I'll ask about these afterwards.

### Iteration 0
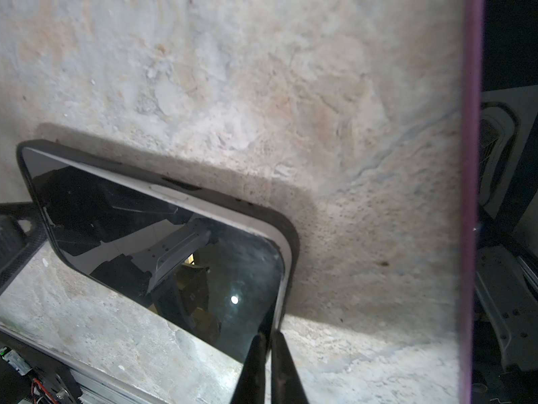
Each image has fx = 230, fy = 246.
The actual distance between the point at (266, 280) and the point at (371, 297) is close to 4.1 cm.
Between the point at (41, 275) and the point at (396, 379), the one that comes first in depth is the point at (396, 379).
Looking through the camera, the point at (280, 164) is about 8.1 cm away.

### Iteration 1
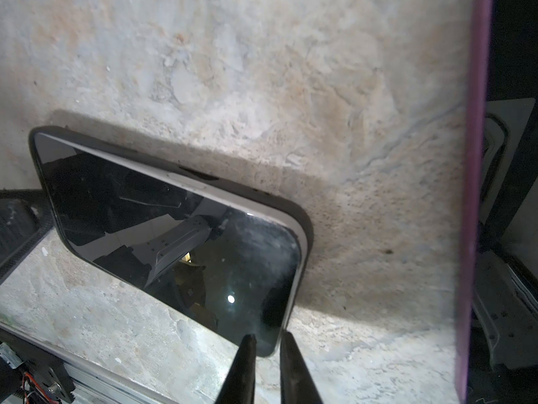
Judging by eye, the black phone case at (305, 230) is 8.6 cm from the camera.
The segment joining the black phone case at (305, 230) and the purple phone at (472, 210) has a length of 4.9 cm.
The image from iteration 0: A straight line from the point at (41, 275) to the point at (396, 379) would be 27.0 cm long.
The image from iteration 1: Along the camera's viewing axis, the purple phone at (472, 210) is 6.5 cm out.
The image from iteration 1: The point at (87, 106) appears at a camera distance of 11.0 cm.
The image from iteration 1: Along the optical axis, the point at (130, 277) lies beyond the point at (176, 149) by 2.5 cm.
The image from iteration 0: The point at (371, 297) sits 8.6 cm from the camera.
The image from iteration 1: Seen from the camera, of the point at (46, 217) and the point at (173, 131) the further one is the point at (46, 217).
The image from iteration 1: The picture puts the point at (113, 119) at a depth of 10.7 cm.
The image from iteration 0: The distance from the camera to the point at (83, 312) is 18.5 cm.
